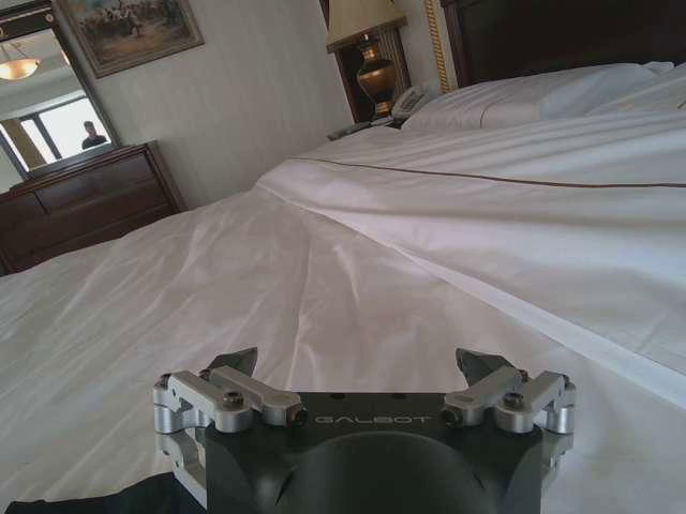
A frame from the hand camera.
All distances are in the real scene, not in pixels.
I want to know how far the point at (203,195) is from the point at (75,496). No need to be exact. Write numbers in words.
three hundred nineteen centimetres
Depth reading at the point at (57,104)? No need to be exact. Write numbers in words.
two hundred eighty-nine centimetres
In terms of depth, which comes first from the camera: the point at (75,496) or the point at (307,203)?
the point at (75,496)
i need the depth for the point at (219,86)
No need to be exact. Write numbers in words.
three hundred eighteen centimetres
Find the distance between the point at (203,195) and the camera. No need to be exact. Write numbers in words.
three hundred thirty-eight centimetres
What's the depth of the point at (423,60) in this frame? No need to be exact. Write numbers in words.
two hundred fifteen centimetres
